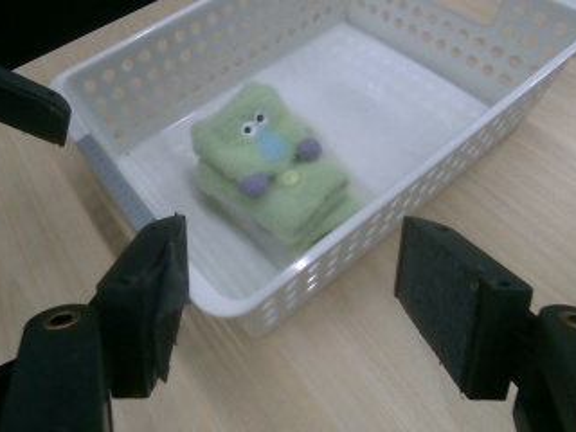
which nearer the surface at (x=521, y=22) or the surface at (x=510, y=296) - The surface at (x=510, y=296).
point-to-point distance the surface at (x=148, y=407)–the surface at (x=521, y=22) - 35.3 centimetres.
the surface at (x=148, y=407) compared to the surface at (x=488, y=51), nearer - The surface at (x=148, y=407).
the surface at (x=364, y=270) distance from viewpoint - 25.6 centimetres.
the surface at (x=173, y=396) camera range - 22.2 centimetres.
the surface at (x=292, y=251) depth (from camera) - 25.5 centimetres.
